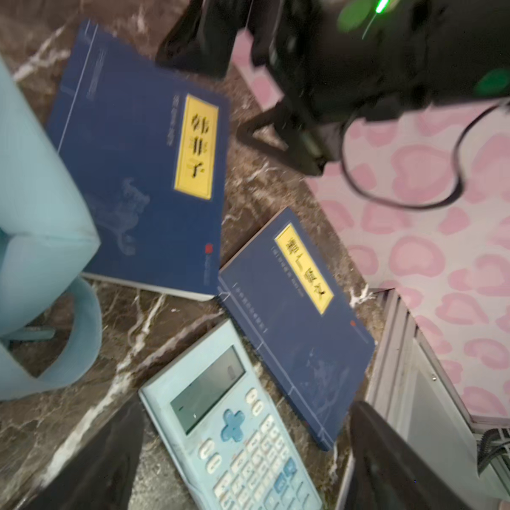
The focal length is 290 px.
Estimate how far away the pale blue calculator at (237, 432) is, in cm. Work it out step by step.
Actual size ≈ 8.4 cm
Opposite edges: (175, 465), (277, 412)
Apparent size = √((277 − 175)² + (465 − 412)²) = 115 px
Distance from the camera = focal length × actual size ÷ apparent size = 290 × 8.4 ÷ 115 = 21.2 cm
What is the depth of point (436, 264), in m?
0.407
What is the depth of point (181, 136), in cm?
24.6
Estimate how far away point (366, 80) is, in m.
0.141
